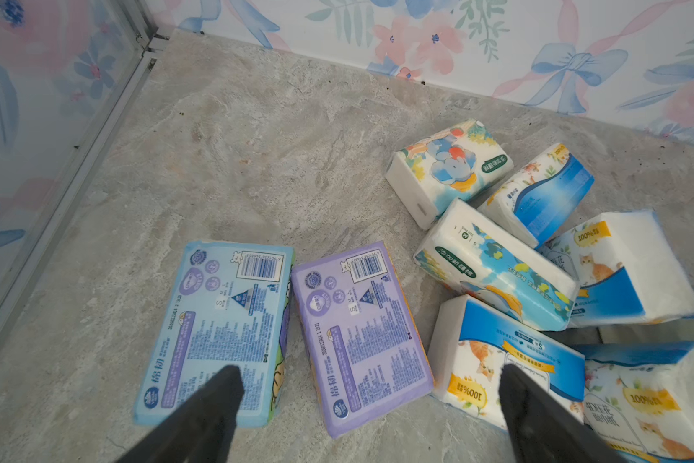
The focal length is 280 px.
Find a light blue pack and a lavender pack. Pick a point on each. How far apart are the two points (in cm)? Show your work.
Light blue pack: at (218, 330), depth ≈ 22.9 cm
Lavender pack: at (358, 334), depth ≈ 25.1 cm
Gap in the image plane ≈ 11.3 cm
Depth gap = 25.1 - 22.9 = 2.2 cm
Total distance = √(gap in the image plane² + depth gap²) = √(11.3² + 2.2²) = 11.5 cm
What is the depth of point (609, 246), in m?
0.25
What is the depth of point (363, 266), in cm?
27.6
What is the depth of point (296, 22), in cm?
43.2
